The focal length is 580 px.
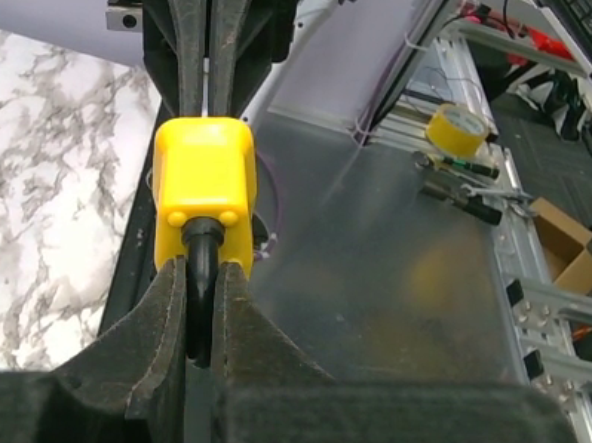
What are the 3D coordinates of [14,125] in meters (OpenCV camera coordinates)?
(-0.369, -0.126, 0.721)

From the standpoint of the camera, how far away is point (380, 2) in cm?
81.4

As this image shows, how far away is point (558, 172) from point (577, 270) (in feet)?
4.792

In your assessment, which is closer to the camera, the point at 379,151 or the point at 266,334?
the point at 266,334

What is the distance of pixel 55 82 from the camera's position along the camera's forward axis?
0.793m

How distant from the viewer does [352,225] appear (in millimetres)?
832

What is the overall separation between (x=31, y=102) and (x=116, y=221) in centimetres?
22.4

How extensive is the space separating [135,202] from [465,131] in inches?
22.55

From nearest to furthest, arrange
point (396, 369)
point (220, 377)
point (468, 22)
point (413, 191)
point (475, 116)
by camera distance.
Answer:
point (220, 377), point (396, 369), point (413, 191), point (475, 116), point (468, 22)

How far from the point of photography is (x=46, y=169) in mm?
698

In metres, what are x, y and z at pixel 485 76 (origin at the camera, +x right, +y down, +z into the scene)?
(0.542, -0.420, 1.724)

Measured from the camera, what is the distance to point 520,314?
0.841 m

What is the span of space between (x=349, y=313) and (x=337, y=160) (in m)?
0.271

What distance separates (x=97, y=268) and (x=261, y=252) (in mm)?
206

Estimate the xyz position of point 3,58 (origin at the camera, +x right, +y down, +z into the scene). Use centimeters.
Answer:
(-41.9, -23.4, 78.4)

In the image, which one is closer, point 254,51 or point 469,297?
point 254,51

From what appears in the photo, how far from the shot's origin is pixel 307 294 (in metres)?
0.730

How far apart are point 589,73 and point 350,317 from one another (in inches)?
14.57

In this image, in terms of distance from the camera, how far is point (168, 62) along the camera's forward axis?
0.720 ft

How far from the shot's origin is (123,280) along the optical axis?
0.646 m

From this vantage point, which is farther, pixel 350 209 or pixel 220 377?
pixel 350 209

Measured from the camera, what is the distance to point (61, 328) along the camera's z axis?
0.584m

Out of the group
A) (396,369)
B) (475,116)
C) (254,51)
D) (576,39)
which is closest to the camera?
(254,51)
